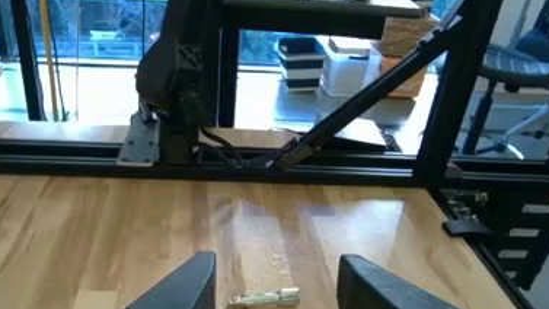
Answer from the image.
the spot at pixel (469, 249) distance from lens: 58.8 centimetres
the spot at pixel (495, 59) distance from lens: 195.2 centimetres
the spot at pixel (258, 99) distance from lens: 321.0 centimetres
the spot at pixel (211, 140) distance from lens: 75.0 centimetres
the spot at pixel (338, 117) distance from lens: 66.6 centimetres
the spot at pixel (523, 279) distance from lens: 82.0 centimetres
